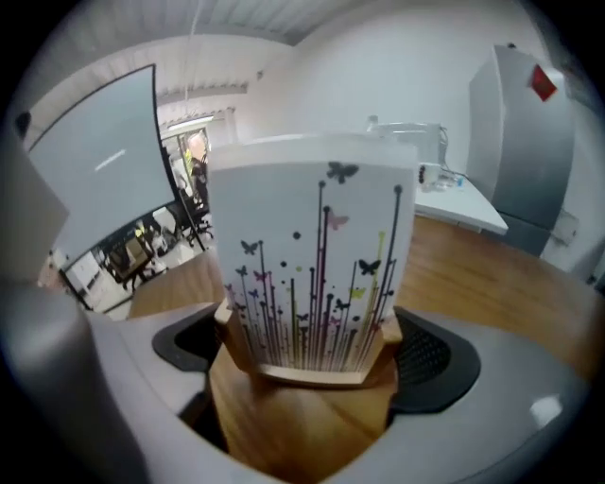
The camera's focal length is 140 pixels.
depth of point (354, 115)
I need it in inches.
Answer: Estimated at 44.7 inches.
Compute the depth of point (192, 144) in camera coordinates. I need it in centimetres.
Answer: Around 260.2 centimetres.
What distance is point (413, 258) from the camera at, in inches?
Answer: 7.5 inches.
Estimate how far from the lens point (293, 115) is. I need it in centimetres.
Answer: I'd estimate 166.2 centimetres.
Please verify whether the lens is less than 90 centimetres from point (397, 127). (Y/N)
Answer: Y.
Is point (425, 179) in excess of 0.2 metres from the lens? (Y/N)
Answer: Y.
